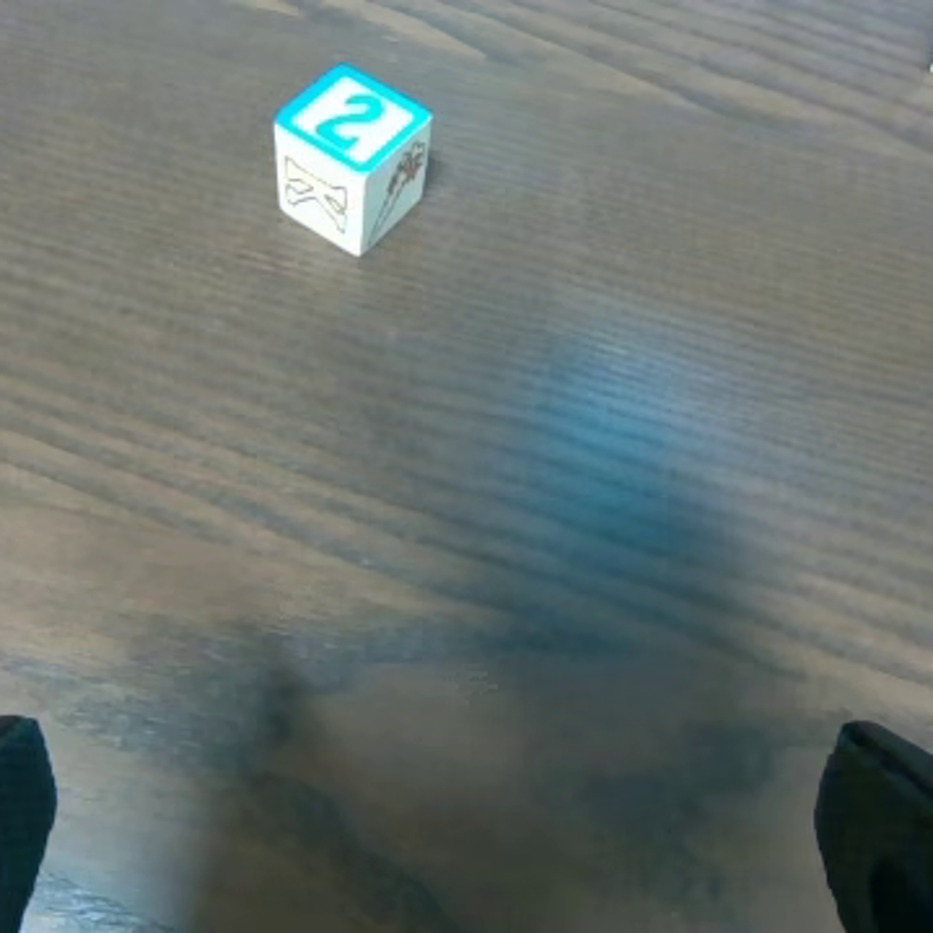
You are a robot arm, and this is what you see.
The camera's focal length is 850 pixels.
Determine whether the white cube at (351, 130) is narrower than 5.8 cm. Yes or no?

Yes

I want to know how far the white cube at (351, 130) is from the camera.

Approx. 20.6 cm

